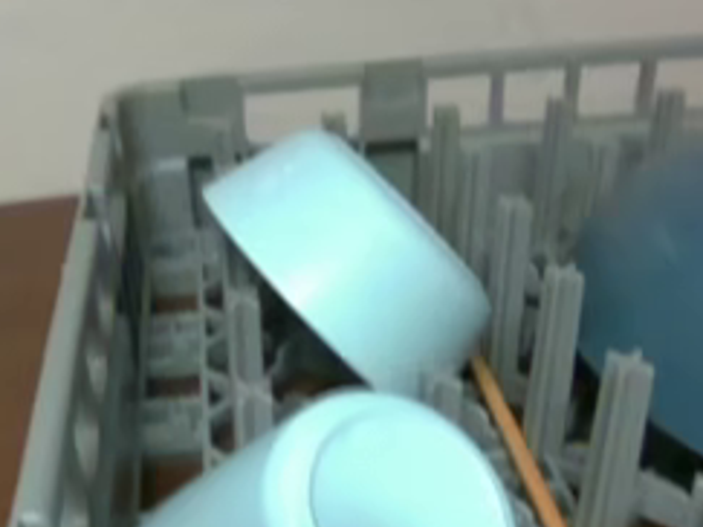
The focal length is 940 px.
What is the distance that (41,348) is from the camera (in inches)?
17.58

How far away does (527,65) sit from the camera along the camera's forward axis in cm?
50.7

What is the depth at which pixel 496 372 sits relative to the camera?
39.8 cm

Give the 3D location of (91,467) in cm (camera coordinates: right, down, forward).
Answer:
(-7.7, 6.1, 26.9)

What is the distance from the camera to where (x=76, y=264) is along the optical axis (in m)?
0.308

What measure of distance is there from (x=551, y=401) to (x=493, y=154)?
0.196 metres

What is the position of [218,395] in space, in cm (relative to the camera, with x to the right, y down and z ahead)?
(-5.7, 5.6, 39.6)

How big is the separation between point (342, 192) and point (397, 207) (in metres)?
0.018

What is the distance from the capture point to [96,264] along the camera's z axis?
32.6 centimetres

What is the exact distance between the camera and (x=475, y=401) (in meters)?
0.375

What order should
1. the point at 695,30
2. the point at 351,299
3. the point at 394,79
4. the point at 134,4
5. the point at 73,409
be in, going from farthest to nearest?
1. the point at 695,30
2. the point at 134,4
3. the point at 394,79
4. the point at 351,299
5. the point at 73,409

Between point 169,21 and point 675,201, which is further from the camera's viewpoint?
point 169,21

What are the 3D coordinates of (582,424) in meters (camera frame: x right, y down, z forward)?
(0.084, 0.060, 0.364)

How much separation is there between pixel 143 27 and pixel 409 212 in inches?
12.53

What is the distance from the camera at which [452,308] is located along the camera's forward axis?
1.038ft

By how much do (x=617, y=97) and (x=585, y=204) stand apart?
68 millimetres

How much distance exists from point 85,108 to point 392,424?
1.439 feet

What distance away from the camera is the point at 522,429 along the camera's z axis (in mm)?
396

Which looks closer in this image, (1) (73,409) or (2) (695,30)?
(1) (73,409)

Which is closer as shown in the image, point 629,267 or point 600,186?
point 629,267

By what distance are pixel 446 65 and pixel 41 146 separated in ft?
0.847

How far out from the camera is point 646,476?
0.335 metres

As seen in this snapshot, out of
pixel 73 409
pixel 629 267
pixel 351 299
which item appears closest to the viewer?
pixel 73 409
